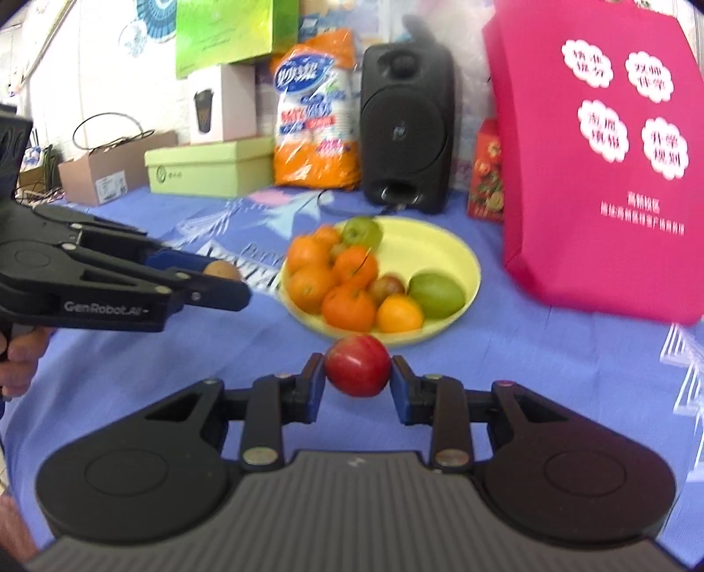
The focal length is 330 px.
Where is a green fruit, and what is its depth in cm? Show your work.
Location: (436, 292)
Opposite edges: (420, 272), (453, 314)
Apparent size = √((453 − 420)² + (314 − 272)²) = 53 px
True size ≈ 4.0 cm
Distance from the camera = focal length × true size / apparent size = 330 × 4.0 / 53 = 24.9 cm
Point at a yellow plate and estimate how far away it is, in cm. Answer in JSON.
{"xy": [412, 247], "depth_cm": 33.0}
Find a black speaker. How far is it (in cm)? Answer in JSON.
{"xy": [407, 122], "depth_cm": 34.8}
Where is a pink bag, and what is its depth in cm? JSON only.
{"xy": [599, 86], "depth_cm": 22.4}
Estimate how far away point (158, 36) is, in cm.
51.3
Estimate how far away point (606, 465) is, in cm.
4.3
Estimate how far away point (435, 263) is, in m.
0.305
